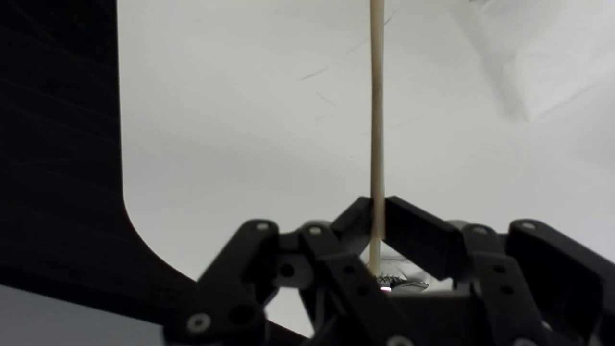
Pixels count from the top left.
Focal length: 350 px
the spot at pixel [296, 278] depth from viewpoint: 126 mm
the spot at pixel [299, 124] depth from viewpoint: 323 mm
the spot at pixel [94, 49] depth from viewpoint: 1077 mm
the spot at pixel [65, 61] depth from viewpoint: 1112 mm
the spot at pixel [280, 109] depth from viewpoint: 315 mm
